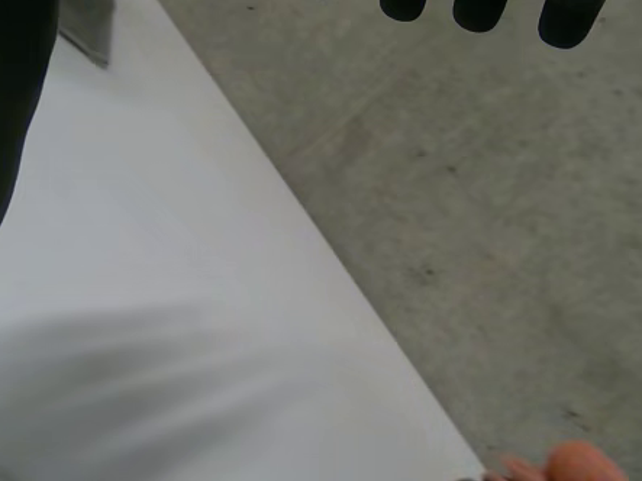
The distance from the camera to the point at (149, 91) is 537 mm.
Between the point at (528, 458) and the point at (323, 396), the more distant from the lens is the point at (528, 458).
Judging by eye, the point at (36, 148) is 330 mm from the camera.
From where the picture was taken, the point at (216, 47) is about 770 mm away.
Judging by eye, the point at (339, 220) is 694 mm from the camera.
Measured from the camera, the point at (276, 284) is 483 mm away.
